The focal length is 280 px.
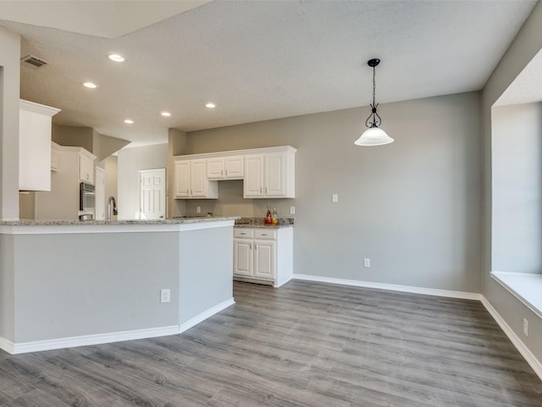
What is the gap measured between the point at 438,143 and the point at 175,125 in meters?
4.40

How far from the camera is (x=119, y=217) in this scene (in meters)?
7.41

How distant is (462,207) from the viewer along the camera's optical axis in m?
3.71

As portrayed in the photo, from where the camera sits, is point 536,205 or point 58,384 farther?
point 536,205

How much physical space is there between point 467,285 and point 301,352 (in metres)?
2.71

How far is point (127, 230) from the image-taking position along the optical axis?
8.13 feet

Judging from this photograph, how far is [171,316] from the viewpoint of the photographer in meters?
2.61

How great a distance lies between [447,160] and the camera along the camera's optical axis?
3.78m

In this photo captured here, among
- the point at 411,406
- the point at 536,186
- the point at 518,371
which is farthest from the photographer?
the point at 536,186

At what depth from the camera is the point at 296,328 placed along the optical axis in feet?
9.09

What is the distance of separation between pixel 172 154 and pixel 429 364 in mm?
5070

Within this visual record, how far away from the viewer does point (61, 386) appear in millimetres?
1853

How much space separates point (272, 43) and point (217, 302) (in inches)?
108

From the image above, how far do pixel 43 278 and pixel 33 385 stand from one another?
2.61 ft

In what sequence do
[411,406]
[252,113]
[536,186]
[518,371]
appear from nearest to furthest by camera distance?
[411,406] < [518,371] < [536,186] < [252,113]

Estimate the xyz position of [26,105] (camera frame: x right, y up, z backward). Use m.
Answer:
(-2.29, 0.92, -2.60)

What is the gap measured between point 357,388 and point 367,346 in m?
0.62

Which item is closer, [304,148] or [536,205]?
[536,205]

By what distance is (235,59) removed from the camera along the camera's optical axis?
9.40 feet

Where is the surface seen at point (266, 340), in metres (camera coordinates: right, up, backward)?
(-0.04, -1.23, -2.51)

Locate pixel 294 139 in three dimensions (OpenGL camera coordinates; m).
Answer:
(0.39, 1.07, -4.73)

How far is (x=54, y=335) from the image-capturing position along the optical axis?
2.32 m

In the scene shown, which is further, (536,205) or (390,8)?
(536,205)
